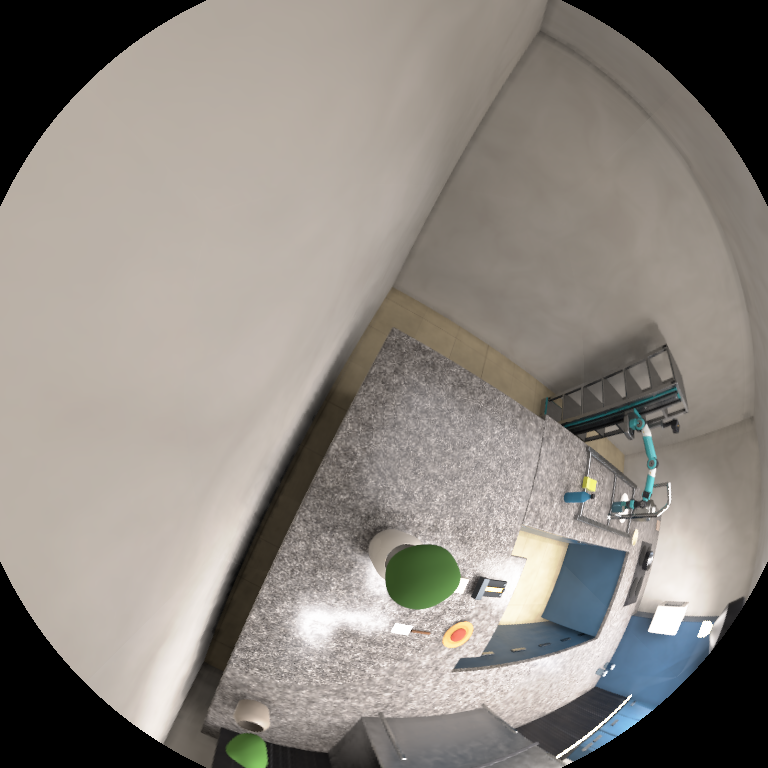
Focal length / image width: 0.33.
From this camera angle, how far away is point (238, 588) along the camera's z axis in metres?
1.260

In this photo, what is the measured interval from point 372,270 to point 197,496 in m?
0.897

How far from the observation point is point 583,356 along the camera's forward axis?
2067 mm

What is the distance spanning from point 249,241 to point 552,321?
249.0cm

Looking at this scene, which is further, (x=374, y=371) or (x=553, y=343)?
(x=553, y=343)

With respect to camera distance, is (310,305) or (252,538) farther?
(252,538)

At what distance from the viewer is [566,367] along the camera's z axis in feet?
7.603

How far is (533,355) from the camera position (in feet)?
8.002

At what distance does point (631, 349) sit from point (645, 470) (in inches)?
107.39

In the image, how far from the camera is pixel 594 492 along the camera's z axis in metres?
1.329

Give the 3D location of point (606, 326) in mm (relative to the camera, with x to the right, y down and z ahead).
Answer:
(2014, -520, 1646)

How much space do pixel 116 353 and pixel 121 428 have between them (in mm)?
68

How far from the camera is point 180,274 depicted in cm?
13.1

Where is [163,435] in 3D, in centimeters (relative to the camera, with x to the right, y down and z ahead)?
(-22.4, 5.2, 18.7)

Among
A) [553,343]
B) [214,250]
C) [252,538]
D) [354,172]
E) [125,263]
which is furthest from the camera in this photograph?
[553,343]

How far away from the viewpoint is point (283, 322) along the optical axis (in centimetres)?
38.6

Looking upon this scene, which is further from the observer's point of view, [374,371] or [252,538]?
[252,538]

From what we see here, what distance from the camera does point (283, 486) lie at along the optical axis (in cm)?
165.5

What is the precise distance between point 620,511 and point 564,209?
230.6 cm

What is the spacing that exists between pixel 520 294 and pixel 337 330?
5.868ft

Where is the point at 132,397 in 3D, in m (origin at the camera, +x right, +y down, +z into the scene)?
(-0.195, 0.010, 0.129)

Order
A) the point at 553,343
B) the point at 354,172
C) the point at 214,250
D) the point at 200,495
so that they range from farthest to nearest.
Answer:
the point at 553,343 → the point at 200,495 → the point at 354,172 → the point at 214,250

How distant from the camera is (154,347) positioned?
137mm
